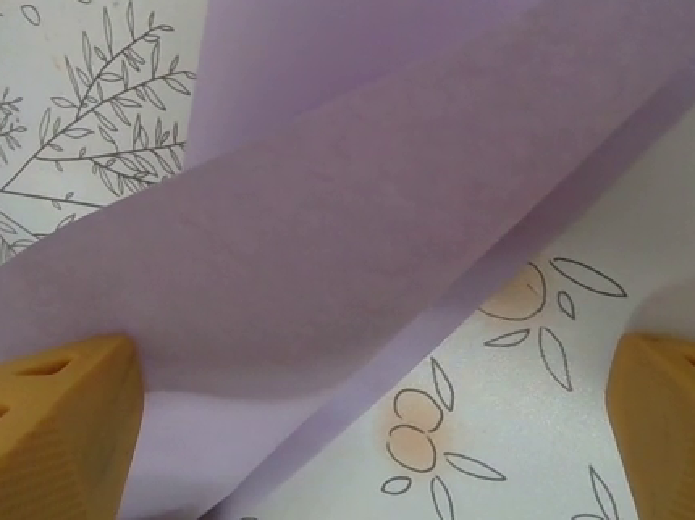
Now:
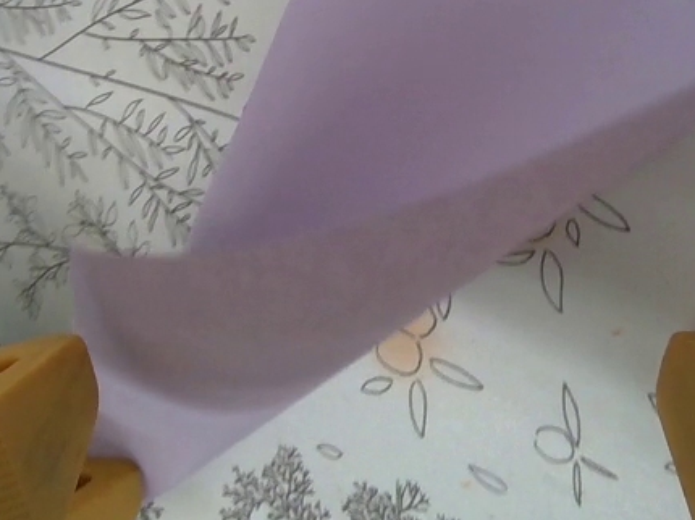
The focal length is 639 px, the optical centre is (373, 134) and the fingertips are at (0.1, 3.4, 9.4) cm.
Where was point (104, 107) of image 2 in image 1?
[70, 230]
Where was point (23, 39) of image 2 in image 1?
out of view
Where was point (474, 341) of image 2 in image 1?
[486, 431]
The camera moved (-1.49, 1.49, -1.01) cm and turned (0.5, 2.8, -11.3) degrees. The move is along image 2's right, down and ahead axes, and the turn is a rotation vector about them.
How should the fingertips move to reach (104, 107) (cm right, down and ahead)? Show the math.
In image 1: (70, 230)
Lens distortion: small
Corrected for the turn = (70, 230) rotated by (-0.5, -2.8, 11.3) degrees = (17, 172)
Parallax in x = 17 - 104 = -87 px
Pixels from centre = 17 - 373 = -356 px
Depth = (focal length * move right - pixels from centre * move ahead) / parallax = (639 * (-1.49) - (-356) * (-1.01)) / (-87) = (-952.11 - 359.56) / (-87) = -1311.67 / (-87) = 15.1 cm
Right of the camera = (x - centre x) * depth / focal length = (104 - 373) * 15.1 / 639 = -6.4 cm
Down from the camera = (y - centre y) * depth / focal length = (107 - 134) * 15.1 / 639 = -0.6 cm
Offset = (right, down, depth) - fingertips = (-6.4, -0.6, 15.1) - (0.1, 3.4, 9.4) = (-6.5, -4.0, 5.7) cm
Between the fingers? no
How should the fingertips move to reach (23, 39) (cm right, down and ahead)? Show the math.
In image 1: out of view, so can't triangulate
Depth ≈ 15.9 cm
Right of the camera = (x - centre x) * depth / focal length = (23 - 373) * 15.9 / 639 = -8.7 cm
Down from the camera = (y - centre y) * depth / focal length = (39 - 134) * 15.9 / 639 = -2.4 cm
Offset = (right, down, depth) - fingertips = (-8.7, -2.4, 15.9) - (0.1, 3.4, 9.4) = (-8.8, -5.8, 6.5) cm
Between the fingers? no
